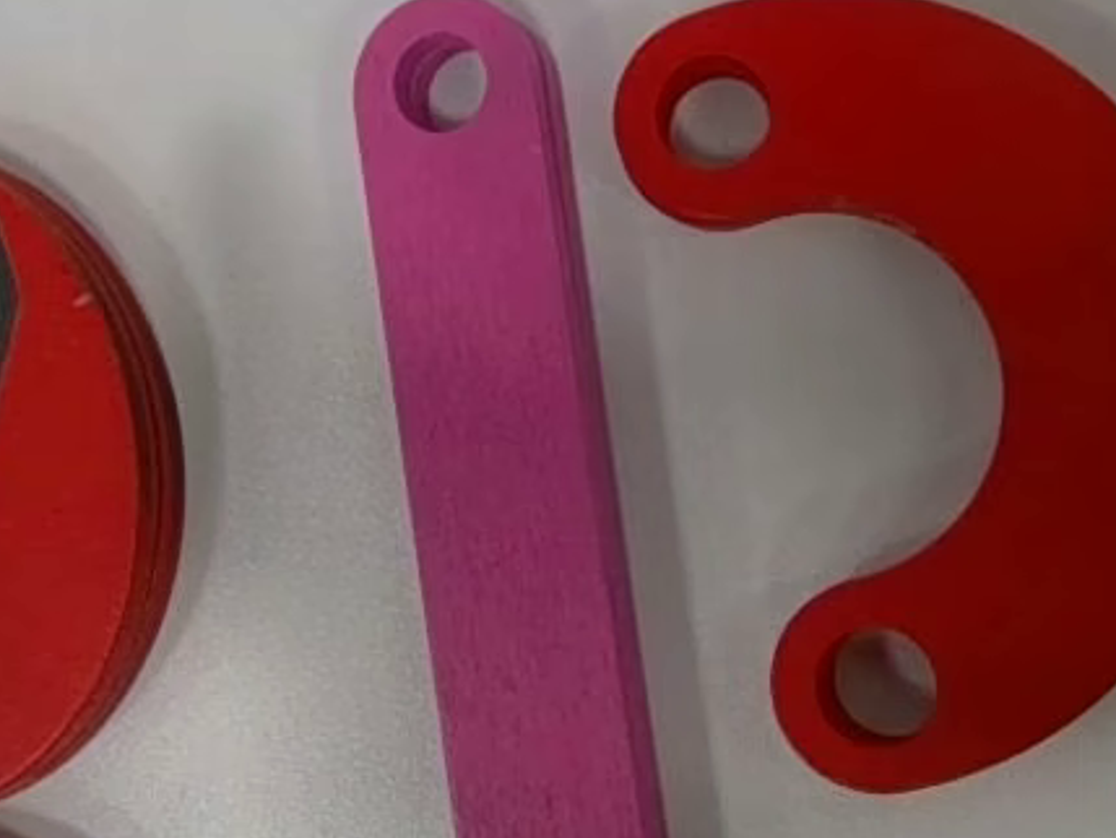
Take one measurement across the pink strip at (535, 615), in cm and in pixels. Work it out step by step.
True span ≈ 1.9 cm
Endpoints: (429, 631), (629, 602)
Apparent span = √((629 − 429)² + (631 − 602)²) = 202 px
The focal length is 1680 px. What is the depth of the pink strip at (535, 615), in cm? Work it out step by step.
Distance = focal length × true span ÷ apparent span = 1680 × 1.9 ÷ 202 = 15.8 cm
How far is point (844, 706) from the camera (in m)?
0.144
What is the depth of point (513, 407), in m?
0.150
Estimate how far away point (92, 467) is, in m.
0.163
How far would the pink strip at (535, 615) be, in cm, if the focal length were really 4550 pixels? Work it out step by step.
Distance = focal length × true span ÷ apparent span = 4550 × 1.9 ÷ 202 = 42.8 cm
